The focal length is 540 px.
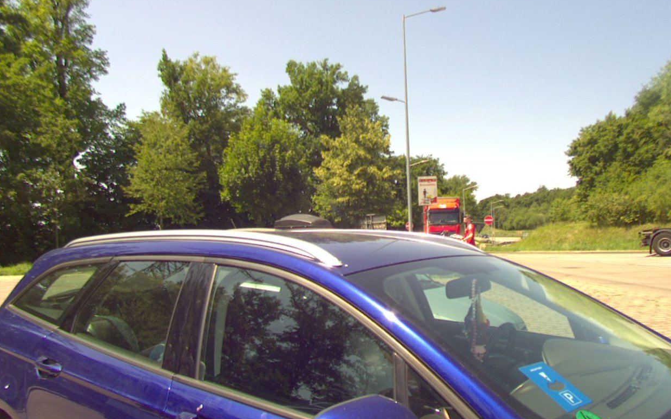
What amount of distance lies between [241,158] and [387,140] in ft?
45.4

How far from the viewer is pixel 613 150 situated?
46.4 meters

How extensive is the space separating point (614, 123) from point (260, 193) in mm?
32790

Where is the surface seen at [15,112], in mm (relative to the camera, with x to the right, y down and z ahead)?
(-17047, -5024, 28666)

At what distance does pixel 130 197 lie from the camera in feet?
124

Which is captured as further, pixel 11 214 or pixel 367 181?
pixel 11 214

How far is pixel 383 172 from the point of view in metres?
23.5

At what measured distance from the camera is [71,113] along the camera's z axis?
115 ft

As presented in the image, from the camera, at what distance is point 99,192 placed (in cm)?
4091

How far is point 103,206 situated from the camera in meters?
37.1

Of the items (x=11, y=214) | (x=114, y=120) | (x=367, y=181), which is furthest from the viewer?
(x=114, y=120)

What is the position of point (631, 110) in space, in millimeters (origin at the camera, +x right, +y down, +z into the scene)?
(26702, -8637, 49571)

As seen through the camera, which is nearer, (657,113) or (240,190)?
(240,190)

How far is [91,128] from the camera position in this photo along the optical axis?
39209 millimetres

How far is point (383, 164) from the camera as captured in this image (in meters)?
24.7

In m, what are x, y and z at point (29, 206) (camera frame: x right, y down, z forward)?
(-16.70, -0.16, 29.18)

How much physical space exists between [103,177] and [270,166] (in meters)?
12.3

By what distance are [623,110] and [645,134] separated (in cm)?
303

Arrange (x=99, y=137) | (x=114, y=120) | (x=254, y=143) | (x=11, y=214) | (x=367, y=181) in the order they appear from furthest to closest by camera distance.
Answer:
(x=114, y=120), (x=99, y=137), (x=254, y=143), (x=11, y=214), (x=367, y=181)

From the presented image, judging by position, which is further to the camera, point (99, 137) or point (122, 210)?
point (99, 137)

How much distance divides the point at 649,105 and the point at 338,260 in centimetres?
5564

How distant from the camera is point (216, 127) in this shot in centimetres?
5053

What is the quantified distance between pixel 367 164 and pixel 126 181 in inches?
824
